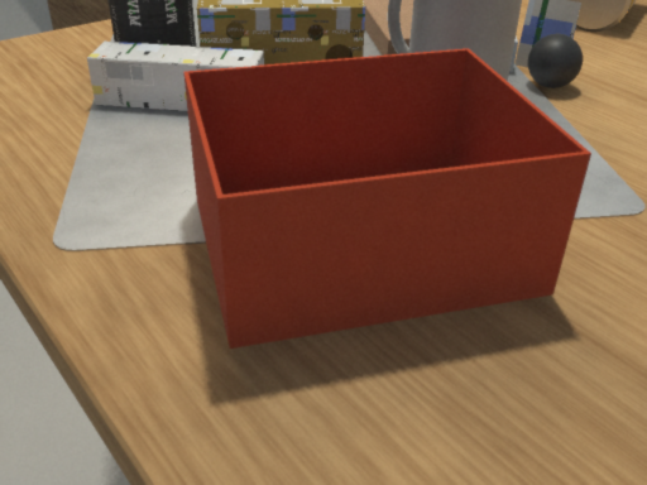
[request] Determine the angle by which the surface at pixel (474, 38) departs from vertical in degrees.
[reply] 0 degrees
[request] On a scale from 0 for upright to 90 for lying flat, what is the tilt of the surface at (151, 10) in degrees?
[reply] 0 degrees
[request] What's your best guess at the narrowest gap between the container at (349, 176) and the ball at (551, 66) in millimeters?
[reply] 153 mm
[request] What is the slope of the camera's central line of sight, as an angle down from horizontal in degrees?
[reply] 36 degrees
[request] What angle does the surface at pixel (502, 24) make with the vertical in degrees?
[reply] 0 degrees
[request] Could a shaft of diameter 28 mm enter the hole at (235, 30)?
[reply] Nope
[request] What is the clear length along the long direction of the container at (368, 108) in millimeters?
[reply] 164 mm
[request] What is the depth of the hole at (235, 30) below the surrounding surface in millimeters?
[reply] 6 mm
